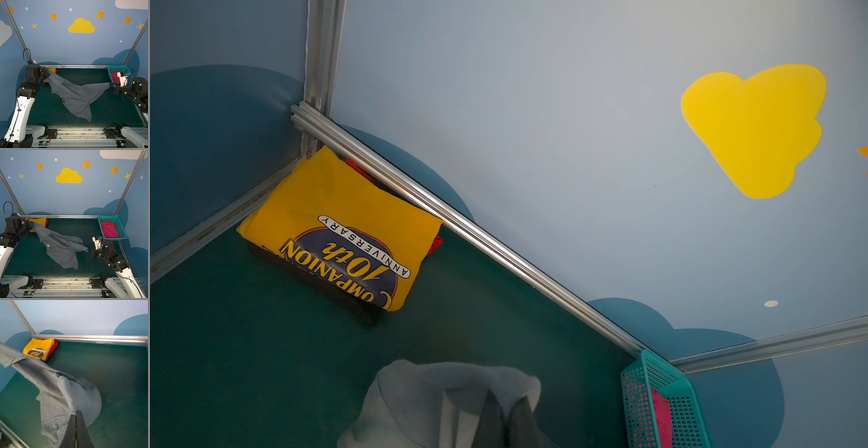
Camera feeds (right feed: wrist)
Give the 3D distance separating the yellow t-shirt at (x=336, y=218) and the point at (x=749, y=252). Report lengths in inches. Estimated: 30 in.
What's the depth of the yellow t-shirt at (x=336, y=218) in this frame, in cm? It's roughly 40 cm from the lens.
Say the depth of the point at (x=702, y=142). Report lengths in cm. The depth is 39 cm.
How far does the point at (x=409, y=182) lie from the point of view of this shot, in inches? The point at (x=409, y=182) sits about 20 in away.
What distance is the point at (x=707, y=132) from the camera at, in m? The depth is 0.38 m.
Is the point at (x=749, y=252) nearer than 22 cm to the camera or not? No.
